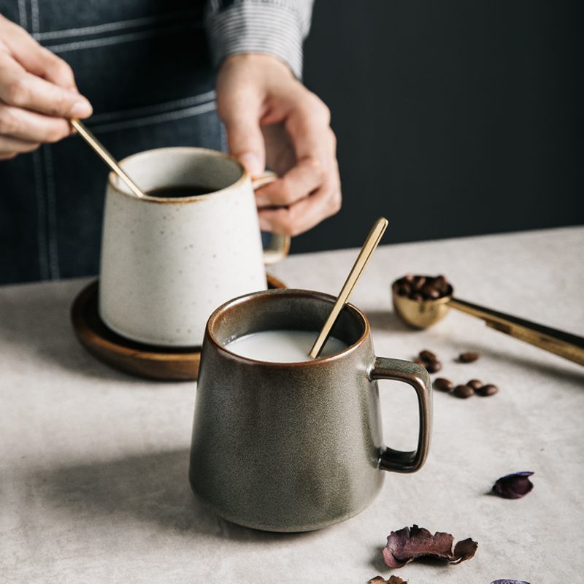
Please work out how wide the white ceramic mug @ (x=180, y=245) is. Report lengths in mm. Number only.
106
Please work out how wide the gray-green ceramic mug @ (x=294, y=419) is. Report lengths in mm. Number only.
114
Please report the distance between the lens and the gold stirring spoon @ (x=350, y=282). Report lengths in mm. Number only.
533
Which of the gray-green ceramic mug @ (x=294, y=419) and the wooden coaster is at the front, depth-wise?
gray-green ceramic mug
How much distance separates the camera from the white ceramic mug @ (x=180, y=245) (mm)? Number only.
625
